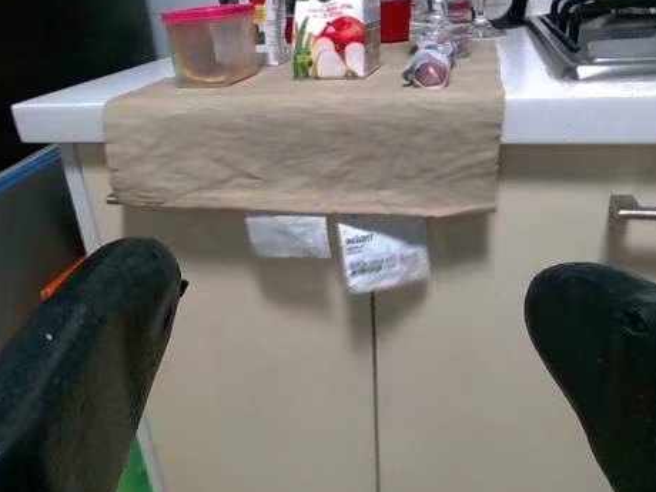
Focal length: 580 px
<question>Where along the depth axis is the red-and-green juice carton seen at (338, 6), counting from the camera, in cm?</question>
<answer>approx. 48.4 centimetres</answer>
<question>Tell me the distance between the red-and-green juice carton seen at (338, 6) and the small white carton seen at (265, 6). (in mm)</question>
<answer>approx. 135 millimetres</answer>
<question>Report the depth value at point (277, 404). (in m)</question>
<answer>approx. 0.614 metres</answer>
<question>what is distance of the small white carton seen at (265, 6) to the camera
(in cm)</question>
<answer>approx. 58.7 centimetres</answer>
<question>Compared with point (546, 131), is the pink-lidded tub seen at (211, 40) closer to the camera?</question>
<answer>no</answer>
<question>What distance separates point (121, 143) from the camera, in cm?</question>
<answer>approx. 47.7 centimetres</answer>
